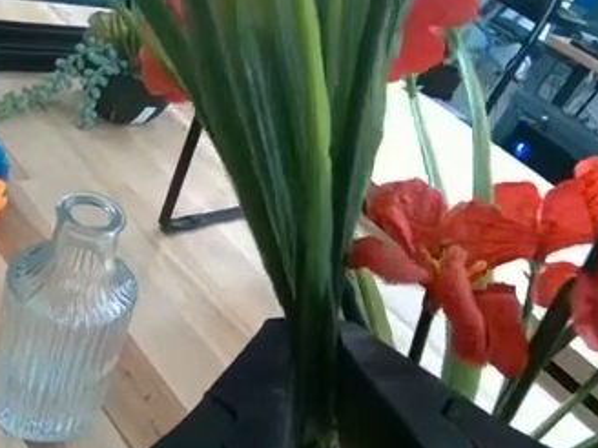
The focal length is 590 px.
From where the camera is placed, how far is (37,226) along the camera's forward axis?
16.18 inches

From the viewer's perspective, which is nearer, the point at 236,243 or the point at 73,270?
the point at 73,270

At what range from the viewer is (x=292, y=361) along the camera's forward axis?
0.288ft

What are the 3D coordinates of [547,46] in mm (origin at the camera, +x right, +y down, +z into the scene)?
(1179, -844, 2892)

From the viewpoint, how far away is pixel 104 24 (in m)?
0.55

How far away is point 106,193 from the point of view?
47.7 centimetres

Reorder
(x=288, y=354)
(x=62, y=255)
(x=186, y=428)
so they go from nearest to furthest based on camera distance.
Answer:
(x=186, y=428)
(x=288, y=354)
(x=62, y=255)

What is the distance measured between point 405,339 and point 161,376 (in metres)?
0.21

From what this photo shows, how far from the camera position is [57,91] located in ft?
1.81

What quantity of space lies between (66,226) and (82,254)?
0.047 ft

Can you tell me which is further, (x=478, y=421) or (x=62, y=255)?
(x=62, y=255)

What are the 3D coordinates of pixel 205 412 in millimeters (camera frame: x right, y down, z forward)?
(-11, 22, 69)

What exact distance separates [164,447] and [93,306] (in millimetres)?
209

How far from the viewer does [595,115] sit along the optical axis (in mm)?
3058

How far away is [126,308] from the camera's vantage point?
26.9cm

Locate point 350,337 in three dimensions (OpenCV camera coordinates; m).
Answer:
(0.008, 0.019, 0.096)

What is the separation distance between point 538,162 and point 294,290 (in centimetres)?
284.6

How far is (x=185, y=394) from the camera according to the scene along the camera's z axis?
350 millimetres

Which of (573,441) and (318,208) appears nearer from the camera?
(318,208)

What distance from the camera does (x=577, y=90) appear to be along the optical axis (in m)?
3.10

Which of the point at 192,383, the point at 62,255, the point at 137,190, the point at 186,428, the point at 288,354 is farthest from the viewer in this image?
the point at 137,190

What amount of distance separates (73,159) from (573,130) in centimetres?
265.5
